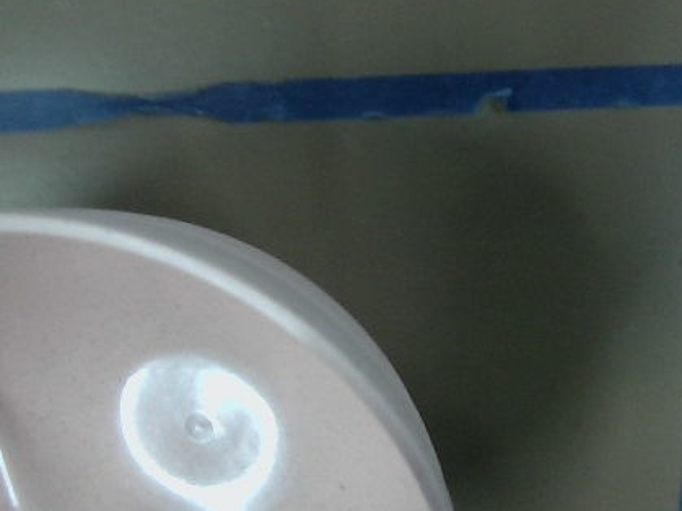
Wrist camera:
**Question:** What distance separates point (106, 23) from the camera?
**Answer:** 7.3 inches

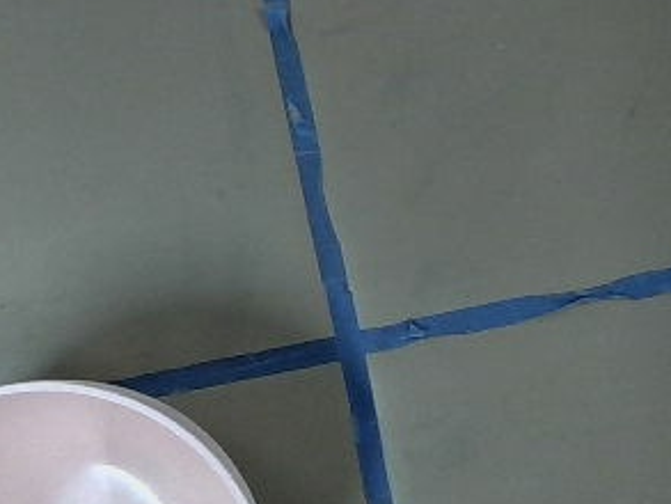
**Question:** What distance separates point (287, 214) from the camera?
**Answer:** 16.1 inches

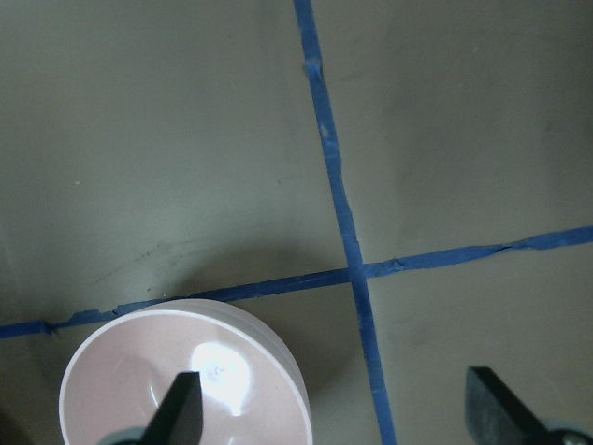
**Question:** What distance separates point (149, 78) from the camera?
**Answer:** 10.8 inches

